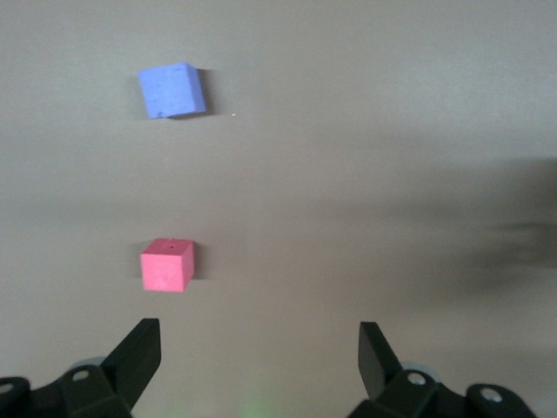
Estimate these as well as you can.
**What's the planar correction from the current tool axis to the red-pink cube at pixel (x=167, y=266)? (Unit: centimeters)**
15.5 centimeters left, 4.3 centimeters down

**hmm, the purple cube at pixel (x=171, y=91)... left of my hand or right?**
Left

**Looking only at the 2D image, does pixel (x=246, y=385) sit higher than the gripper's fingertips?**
No

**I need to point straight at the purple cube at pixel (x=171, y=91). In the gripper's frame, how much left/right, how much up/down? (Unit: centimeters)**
12.6 centimeters left, 19.1 centimeters up

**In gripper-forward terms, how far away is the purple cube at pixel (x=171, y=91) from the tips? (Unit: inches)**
10.7 inches

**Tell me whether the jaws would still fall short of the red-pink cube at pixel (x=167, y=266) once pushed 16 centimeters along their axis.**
Yes

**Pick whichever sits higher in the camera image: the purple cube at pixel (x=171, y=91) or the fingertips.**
The purple cube at pixel (x=171, y=91)

